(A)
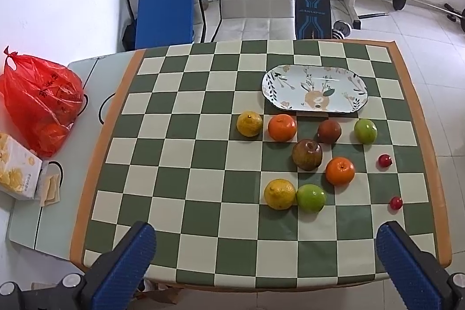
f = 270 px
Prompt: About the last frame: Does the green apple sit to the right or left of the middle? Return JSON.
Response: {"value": "right"}

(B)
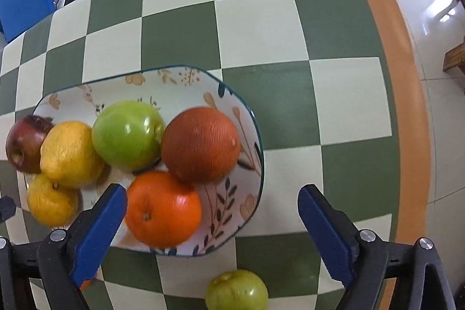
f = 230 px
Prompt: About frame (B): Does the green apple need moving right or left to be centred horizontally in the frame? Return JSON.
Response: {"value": "right"}

